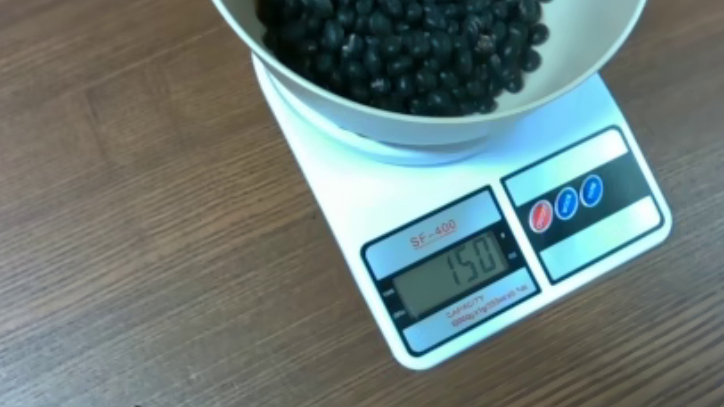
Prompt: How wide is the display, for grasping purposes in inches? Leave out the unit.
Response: 0.8

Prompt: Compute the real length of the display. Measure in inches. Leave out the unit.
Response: 2.0

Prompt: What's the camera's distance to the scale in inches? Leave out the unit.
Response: 10.5

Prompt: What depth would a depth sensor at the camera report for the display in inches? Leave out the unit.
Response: 10.5

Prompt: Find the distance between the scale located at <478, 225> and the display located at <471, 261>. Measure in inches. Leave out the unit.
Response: 0.7

